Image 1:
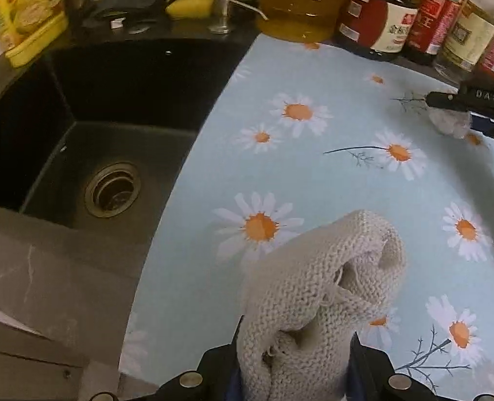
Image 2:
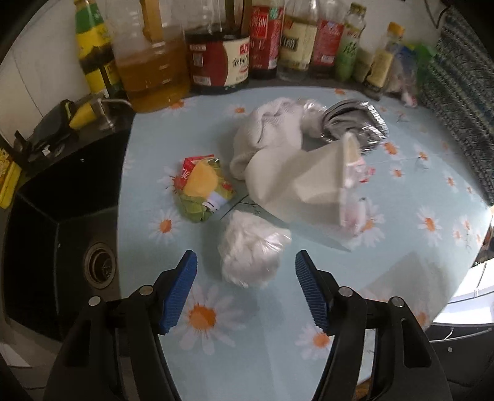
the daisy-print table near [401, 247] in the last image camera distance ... 0.162 m
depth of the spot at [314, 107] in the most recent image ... 0.195 m
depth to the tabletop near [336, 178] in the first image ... 0.240 m
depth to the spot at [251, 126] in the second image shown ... 0.160 m
